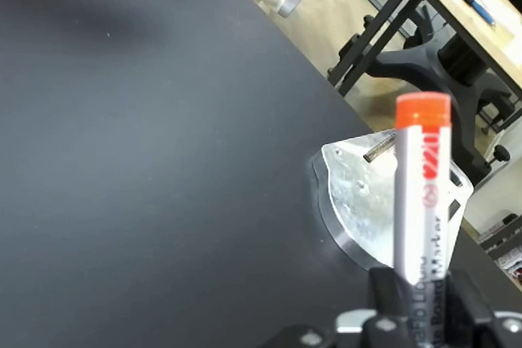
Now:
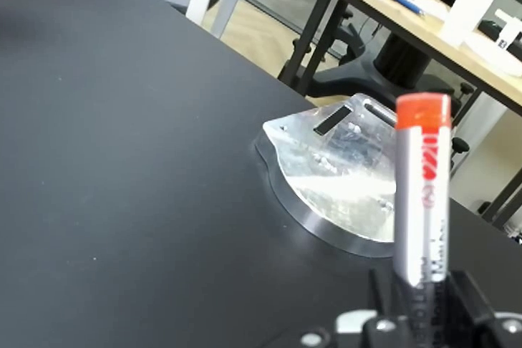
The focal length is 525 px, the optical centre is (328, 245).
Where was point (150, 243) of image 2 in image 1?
[218, 240]
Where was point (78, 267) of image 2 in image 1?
[167, 253]
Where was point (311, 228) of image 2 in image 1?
[341, 244]
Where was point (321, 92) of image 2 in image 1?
[380, 72]
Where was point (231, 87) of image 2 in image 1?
[302, 101]
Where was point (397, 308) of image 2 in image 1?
on the gripper
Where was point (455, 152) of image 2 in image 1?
[495, 159]
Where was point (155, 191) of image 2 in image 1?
[228, 196]
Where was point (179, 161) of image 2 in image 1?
[250, 170]
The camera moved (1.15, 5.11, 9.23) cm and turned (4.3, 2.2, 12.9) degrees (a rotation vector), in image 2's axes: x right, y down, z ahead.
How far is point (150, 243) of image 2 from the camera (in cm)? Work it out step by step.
Match in image 1: (218, 240)
Lens distortion: small
Without the rotation = (218, 240) rotated by (-4.3, -2.2, -12.9) degrees = (203, 307)
Parallax in y = 307 - 243 = 64 px
Pixels from centre = 307 - 245 = 62 px
Depth = (focal length * move down - pixels from centre * move ahead) / parallax = (525 * 5.11 - 62 * 9.23) / 64 = (2682.75 - 572.26) / 64 = 2110.49 / 64 = 33.0 cm
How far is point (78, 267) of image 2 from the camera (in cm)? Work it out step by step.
Match in image 1: (167, 253)
Lens distortion: small
Without the rotation = (167, 253) rotated by (-4.3, -2.2, -12.9) degrees = (154, 331)
Parallax in x = 154 - 78 = 76 px
Pixels from centre = 154 - 328 = -174 px
Depth = (focal length * move right - pixels from centre * move ahead) / parallax = (525 * 1.15 - (-174) * 9.23) / 76 = (603.75 - (-1606.02)) / 76 = 2209.77 / 76 = 29.1 cm
